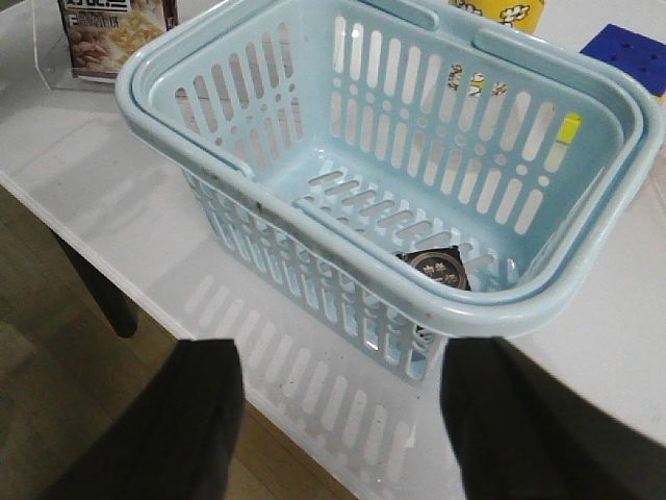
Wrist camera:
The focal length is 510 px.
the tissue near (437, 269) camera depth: 42.7 centimeters
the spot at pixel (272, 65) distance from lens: 45.8 centimeters
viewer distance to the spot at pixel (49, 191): 53.4 centimeters
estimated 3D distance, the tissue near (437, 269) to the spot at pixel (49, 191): 40.1 centimeters
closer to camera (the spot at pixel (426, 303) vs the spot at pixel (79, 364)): the spot at pixel (426, 303)
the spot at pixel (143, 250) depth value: 48.8 centimeters
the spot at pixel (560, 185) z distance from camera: 39.3 centimeters
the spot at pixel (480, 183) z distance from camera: 44.7 centimeters
